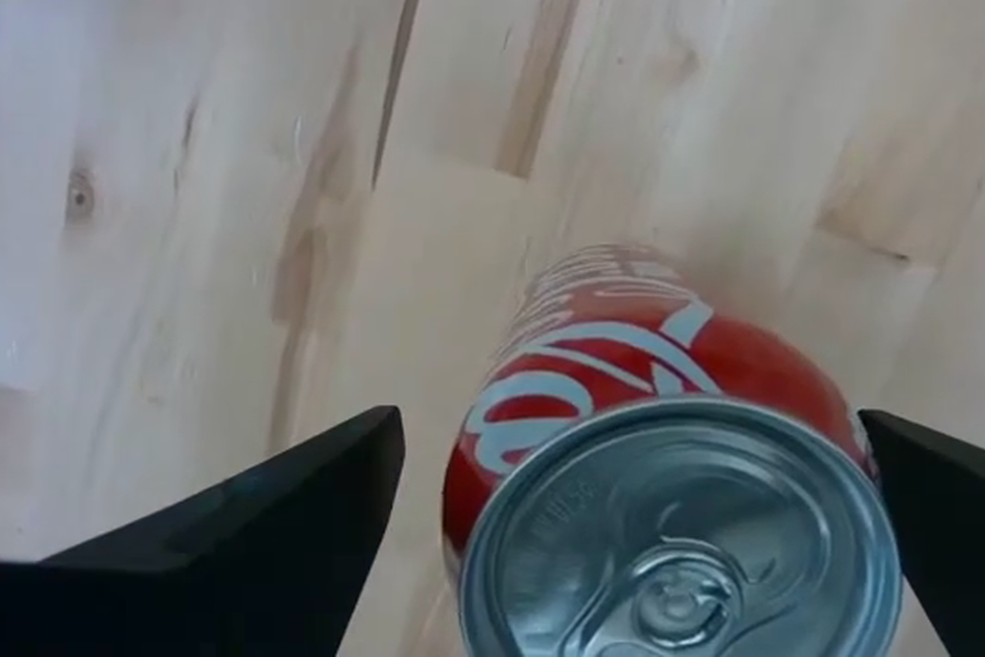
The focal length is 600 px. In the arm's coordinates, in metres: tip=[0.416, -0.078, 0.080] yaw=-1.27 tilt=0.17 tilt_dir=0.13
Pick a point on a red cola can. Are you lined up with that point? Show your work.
Red cola can: at (667, 526)
Spot straight below the gripper: (631, 435)
Offset right in the picture ~ 0.004 m
Offset up in the picture ~ -0.008 m
Picture right, in the arm's axes = (cos(yaw), sin(yaw)) = (cos(-1.27), sin(-1.27)) = (0.296, -0.955)
Picture up, in the arm's axes = (-sin(yaw), cos(yaw)) = (0.955, 0.296)
Move = offset right * picture right + offset up * picture up = 0.004 * (0.296, -0.955) + (-0.008) * (0.955, 0.296) = (-0.006, -0.006) m
New position = tip + move = (0.416, -0.078) + (-0.006, -0.006) = (0.410, -0.084) m
Distance to move = sqrt((-0.006)**2 + (-0.006)**2) = 0.008 m
Lined up (within 0.02 m)? 0.008 < 0.02, so yes
